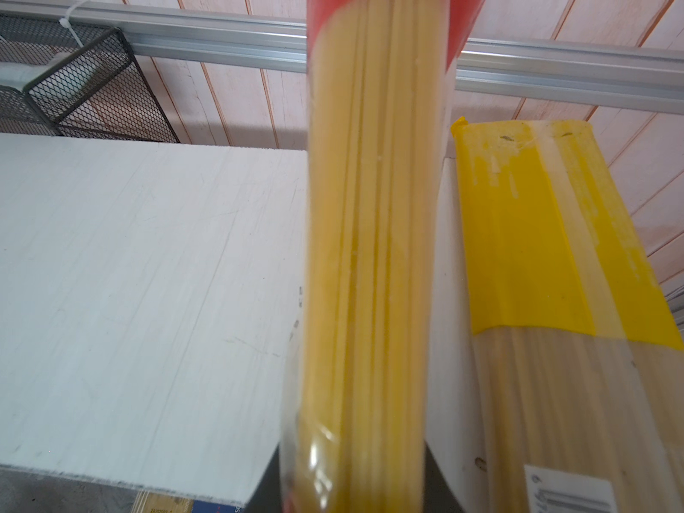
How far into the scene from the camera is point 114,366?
141 millimetres

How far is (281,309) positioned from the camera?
15.3 cm

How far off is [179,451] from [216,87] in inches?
14.52

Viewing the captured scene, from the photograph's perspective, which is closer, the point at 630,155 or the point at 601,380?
the point at 601,380

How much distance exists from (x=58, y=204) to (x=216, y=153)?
10.9cm

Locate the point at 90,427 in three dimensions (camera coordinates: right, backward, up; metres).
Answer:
(-0.111, -0.128, -0.071)

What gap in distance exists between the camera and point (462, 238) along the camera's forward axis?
0.171m

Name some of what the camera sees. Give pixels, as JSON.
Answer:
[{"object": "yellow-and-clear bag", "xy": [552, 266]}, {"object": "black mesh basket", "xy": [86, 84]}]

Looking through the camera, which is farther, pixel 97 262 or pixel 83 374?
pixel 97 262

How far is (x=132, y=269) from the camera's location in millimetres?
169

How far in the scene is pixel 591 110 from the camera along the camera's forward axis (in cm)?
27.9

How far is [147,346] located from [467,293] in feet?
0.548

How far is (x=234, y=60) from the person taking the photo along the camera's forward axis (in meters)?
0.277

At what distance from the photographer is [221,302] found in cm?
15.6

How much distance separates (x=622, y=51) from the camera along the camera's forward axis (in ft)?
0.722

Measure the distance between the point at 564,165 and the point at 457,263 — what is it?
0.274ft

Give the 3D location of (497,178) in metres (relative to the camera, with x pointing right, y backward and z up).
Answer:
(0.091, -0.168, 0.043)

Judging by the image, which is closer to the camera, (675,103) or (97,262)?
(97,262)
